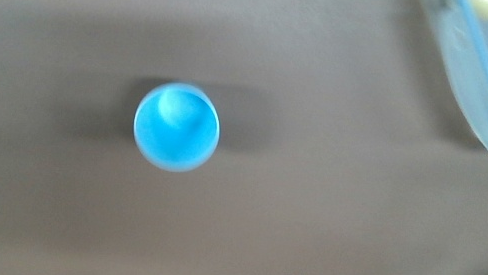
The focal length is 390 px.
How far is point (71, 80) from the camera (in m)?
0.414
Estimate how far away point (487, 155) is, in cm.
42.8
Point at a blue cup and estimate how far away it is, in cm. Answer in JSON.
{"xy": [176, 125], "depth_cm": 42.1}
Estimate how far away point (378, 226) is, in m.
0.460
